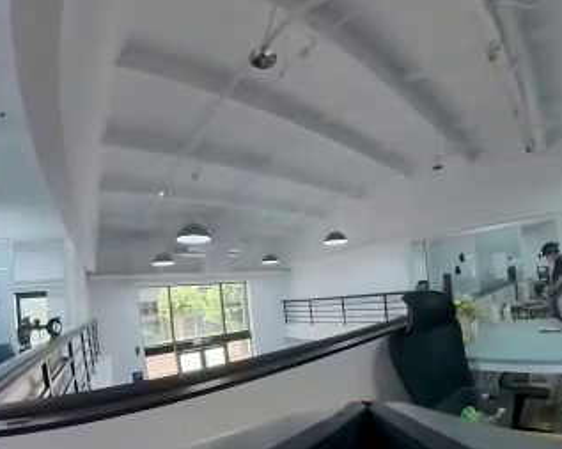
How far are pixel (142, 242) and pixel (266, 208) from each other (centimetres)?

I'd say 331.0 cm.

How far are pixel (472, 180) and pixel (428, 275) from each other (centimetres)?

I'd say 231.7 cm.

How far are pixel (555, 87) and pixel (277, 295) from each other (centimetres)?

I'd say 738.5 cm.

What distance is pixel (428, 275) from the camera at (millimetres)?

Around 5190 mm.

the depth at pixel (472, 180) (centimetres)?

It's 450.9 cm away.

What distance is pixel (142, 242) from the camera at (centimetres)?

Somewhere near 699.1 cm.

